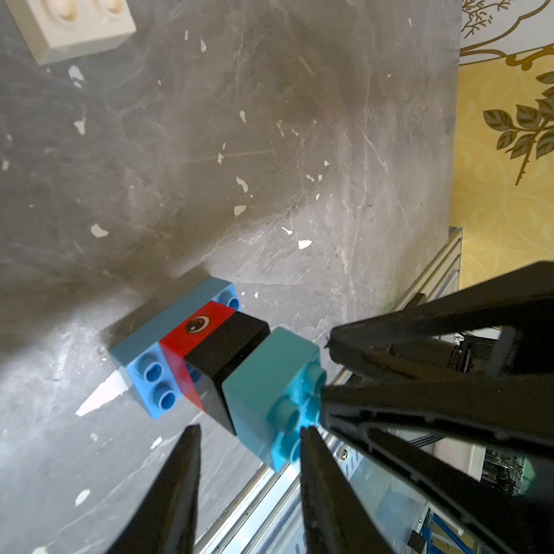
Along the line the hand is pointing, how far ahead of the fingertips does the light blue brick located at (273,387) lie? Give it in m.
0.011 metres
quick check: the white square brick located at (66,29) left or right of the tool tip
Left
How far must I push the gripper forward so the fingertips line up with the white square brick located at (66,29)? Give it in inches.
2.2 inches
